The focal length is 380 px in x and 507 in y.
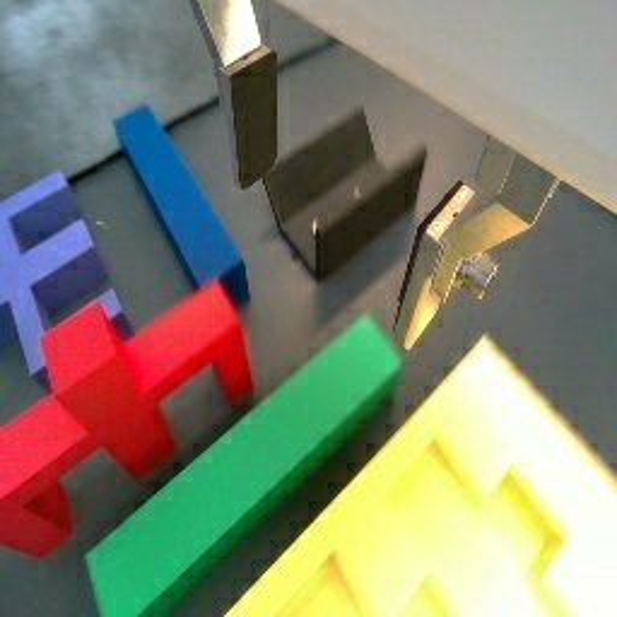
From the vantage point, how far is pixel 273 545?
0.234 m

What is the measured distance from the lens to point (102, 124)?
390mm

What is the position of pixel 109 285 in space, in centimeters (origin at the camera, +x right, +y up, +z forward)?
(-16.7, 1.7, 32.8)

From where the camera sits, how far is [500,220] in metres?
0.095

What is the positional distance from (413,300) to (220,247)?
0.664 feet

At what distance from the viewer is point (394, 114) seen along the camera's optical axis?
425mm

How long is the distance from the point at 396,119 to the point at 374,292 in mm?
187

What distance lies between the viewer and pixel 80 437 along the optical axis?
0.198m

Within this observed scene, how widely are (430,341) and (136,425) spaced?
215mm

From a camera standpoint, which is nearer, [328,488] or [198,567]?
[198,567]

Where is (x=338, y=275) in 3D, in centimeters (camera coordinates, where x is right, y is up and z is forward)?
(3.2, 2.3, 32.7)

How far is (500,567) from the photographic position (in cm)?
18.7

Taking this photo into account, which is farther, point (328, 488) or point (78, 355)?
point (328, 488)

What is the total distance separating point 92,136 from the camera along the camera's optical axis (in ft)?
1.272

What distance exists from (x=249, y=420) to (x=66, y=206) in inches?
10.11

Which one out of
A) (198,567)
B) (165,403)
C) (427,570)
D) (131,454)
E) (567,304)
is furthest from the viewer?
(567,304)

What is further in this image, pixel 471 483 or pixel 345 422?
pixel 345 422

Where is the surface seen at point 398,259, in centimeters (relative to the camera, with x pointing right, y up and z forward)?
(8.6, 3.5, 33.3)

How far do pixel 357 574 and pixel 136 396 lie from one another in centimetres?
13.4

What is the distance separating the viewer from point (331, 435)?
0.231 meters

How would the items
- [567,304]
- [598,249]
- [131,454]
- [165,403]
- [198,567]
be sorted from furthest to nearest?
[598,249] > [567,304] > [165,403] > [131,454] > [198,567]

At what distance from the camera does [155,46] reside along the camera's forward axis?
1.317 ft

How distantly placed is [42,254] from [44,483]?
16.7 cm
